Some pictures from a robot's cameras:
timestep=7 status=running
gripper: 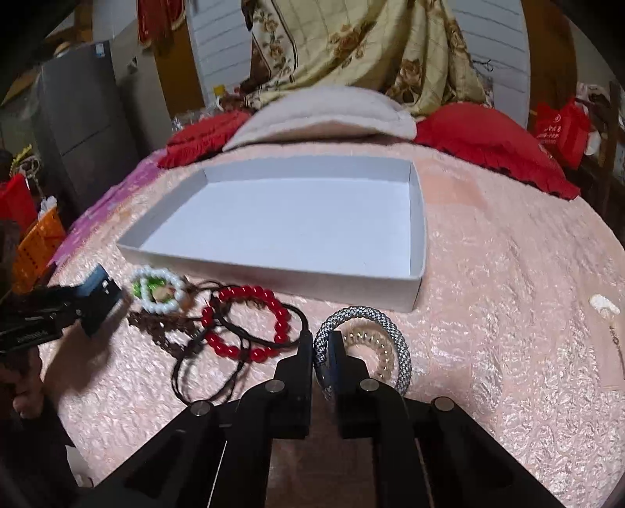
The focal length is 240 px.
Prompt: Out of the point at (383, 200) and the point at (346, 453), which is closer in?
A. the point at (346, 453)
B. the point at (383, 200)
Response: A

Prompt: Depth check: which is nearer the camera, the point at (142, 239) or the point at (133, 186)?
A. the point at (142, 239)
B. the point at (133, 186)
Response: A

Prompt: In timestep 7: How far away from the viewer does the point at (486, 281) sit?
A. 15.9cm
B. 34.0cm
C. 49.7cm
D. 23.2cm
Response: A

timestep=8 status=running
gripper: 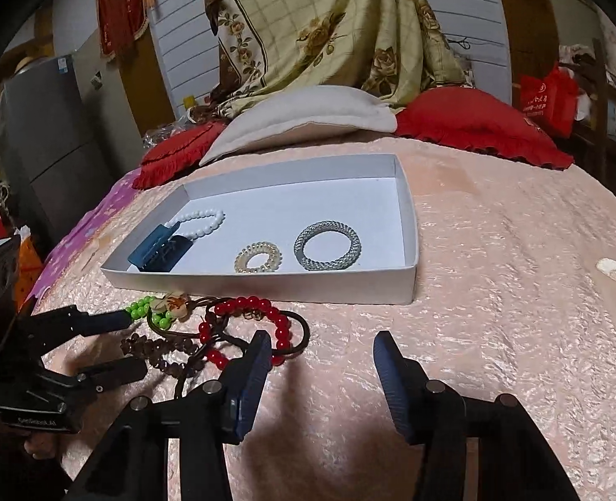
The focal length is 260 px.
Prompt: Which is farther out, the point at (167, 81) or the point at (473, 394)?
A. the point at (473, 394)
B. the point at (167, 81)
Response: B

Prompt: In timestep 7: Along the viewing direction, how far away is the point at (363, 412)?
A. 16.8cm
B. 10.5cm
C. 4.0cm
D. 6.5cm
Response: D

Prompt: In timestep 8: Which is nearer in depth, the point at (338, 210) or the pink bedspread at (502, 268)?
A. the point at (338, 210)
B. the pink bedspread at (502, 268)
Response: B

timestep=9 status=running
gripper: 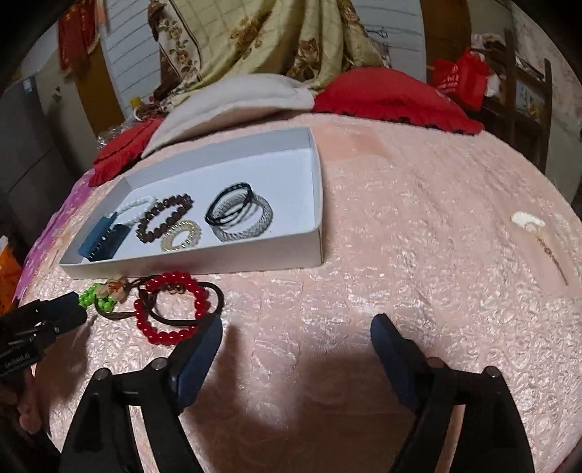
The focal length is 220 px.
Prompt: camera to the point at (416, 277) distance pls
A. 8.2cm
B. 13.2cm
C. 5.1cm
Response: B

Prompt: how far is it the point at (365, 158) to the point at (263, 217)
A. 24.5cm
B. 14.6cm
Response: B

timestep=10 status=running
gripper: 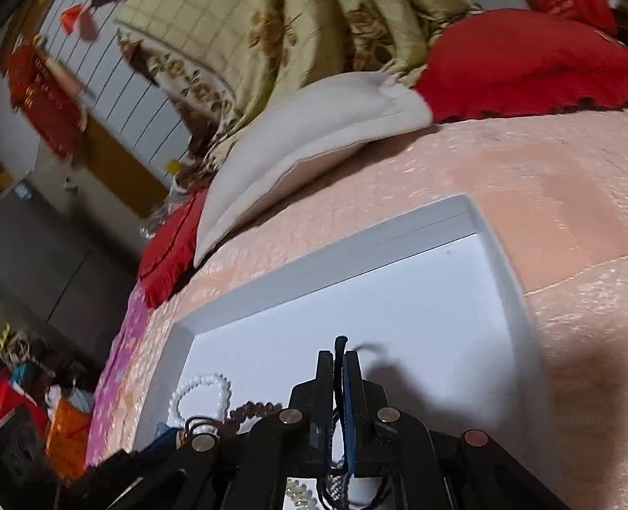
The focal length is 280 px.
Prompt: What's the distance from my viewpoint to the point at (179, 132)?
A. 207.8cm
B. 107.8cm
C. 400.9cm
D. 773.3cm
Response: B

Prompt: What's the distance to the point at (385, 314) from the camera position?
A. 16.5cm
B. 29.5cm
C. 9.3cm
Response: A

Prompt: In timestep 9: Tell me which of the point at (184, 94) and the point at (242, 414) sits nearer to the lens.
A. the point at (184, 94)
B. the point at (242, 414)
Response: B

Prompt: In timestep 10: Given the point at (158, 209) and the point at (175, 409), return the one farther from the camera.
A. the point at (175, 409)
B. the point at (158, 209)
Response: B

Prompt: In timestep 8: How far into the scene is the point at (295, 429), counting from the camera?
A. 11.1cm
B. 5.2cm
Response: A

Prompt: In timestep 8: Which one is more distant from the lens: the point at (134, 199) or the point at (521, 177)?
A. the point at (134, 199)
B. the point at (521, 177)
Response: A

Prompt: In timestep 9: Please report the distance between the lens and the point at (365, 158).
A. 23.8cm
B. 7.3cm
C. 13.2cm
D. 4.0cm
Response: A

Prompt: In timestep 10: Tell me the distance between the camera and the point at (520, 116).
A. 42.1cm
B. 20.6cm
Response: B

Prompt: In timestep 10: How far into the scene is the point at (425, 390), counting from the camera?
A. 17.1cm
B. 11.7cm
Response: B

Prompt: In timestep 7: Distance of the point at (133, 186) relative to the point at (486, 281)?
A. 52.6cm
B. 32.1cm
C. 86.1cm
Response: C

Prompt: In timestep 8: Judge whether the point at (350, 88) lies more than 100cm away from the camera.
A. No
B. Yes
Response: A

